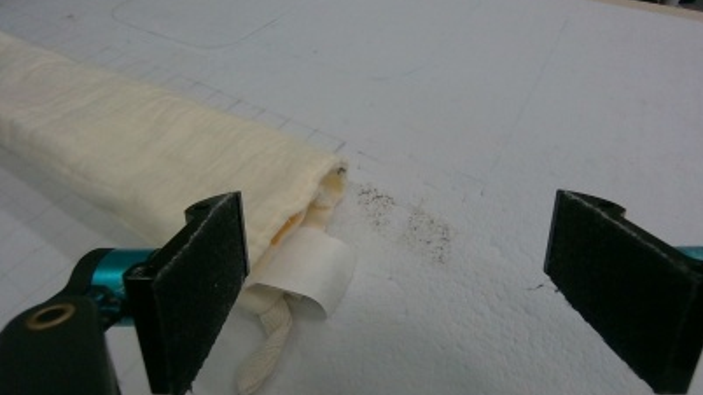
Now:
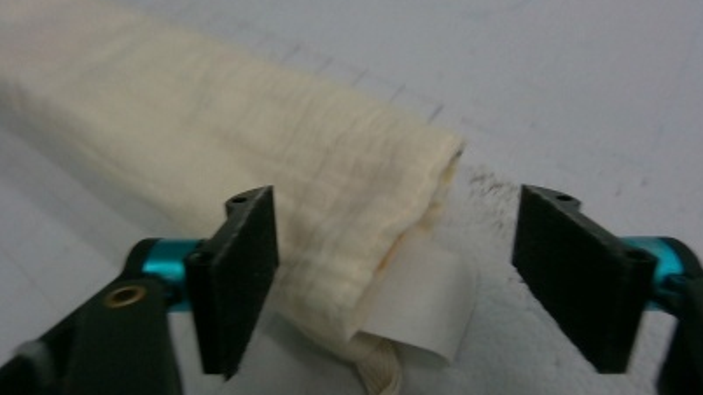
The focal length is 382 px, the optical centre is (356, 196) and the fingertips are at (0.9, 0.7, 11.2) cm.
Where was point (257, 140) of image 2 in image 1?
[193, 157]
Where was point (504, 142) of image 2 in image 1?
[387, 167]
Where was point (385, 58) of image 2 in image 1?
[307, 108]
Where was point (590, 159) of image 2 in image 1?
[447, 178]
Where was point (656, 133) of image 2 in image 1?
[494, 160]
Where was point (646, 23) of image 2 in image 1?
[497, 87]
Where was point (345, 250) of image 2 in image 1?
[253, 224]
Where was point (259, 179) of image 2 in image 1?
[188, 181]
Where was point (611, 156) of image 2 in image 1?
[461, 176]
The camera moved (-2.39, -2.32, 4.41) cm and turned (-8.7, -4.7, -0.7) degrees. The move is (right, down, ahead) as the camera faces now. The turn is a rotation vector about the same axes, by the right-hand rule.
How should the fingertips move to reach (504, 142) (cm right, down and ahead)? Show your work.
Same point in image 1: (387, 167)
Lens distortion: small
Without the rotation = (387, 167) rotated by (8.7, 4.7, 0.7) degrees = (421, 107)
Disparity in x = 421 − 504 = -83 px
Pixels from centre = 421 − 356 = 65 px
Depth = (focal length × move right − pixels from centre × move ahead) / disparity = (382 × (-2.39) − 65 × 4.41) / (-83) = (-912.98 − 286.65) / (-83) = -1199.63 / (-83) = 14.5 cm
Right of the camera = (x − centre x) × depth / focal length = (504 − 356) × 14.5 / 382 = 5.6 cm
Down from the camera = (y − centre y) × depth / focal length = (142 − 196) × 14.5 / 382 = -2.0 cm
From the fingertips = (right, down, depth) − fingertips = (5.6, -2.0, 14.5) − (0.9, 0.7, 11.2) = (4.7, -2.7, 3.3) cm
Between the fingers? no
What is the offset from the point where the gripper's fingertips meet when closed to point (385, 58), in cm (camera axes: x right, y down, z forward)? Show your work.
Same point in image 1: (307, 108)
Lens distortion: small
Without the rotation = (307, 108) rotated by (8.7, 4.7, 0.7) degrees = (339, 45)
Disparity in x = 339 − 385 = -46 px
Pixels from centre = 339 − 356 = -17 px
Depth = (focal length × move right − pixels from centre × move ahead) / disparity = (382 × (-2.39) − (-17) × 4.41) / (-46) = (-912.98 − (-74.97)) / (-46) = -838.01 / (-46) = 18.2 cm
Right of the camera = (x − centre x) × depth / focal length = (385 − 356) × 18.2 / 382 = 1.4 cm
Down from the camera = (y − centre y) × depth / focal length = (58 − 196) × 18.2 / 382 = -6.6 cm
From the fingertips = (right, down, depth) − fingertips = (1.4, -6.6, 18.2) − (0.9, 0.7, 11.2) = (0.5, -7.3, 7.0) cm
Between the fingers? no
